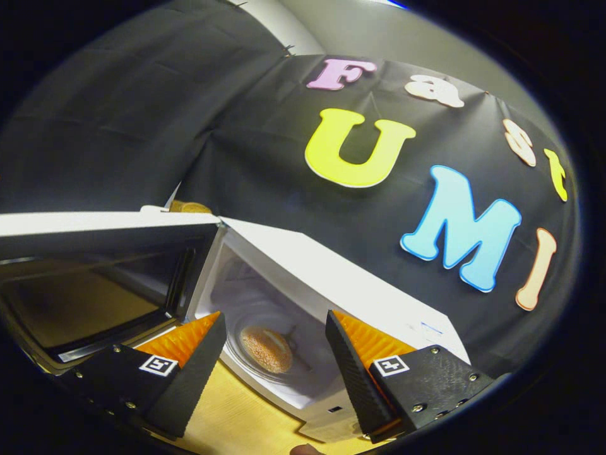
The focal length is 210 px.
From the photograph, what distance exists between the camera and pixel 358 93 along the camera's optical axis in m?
0.68

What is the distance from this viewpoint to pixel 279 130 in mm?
742

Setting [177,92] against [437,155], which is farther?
[177,92]

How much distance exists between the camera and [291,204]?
2.277ft

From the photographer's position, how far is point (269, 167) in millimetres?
721

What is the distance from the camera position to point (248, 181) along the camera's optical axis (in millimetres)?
736

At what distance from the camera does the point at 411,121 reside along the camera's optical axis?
23.18 inches

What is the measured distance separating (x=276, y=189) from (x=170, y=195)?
503 mm

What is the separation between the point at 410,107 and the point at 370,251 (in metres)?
0.68

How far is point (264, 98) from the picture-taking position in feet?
2.69

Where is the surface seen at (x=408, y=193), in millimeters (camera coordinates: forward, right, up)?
(559, 327, 120)

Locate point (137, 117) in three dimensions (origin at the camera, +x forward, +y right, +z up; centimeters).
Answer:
(63.5, -82.5, 67.5)

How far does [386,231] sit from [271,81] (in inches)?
40.98

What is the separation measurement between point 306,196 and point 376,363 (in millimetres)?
643

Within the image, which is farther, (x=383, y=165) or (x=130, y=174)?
(x=130, y=174)

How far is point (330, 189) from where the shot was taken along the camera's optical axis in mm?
657

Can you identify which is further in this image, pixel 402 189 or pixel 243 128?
pixel 243 128

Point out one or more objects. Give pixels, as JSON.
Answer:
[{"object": "plate", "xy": [244, 364]}, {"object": "food", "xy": [266, 347]}]
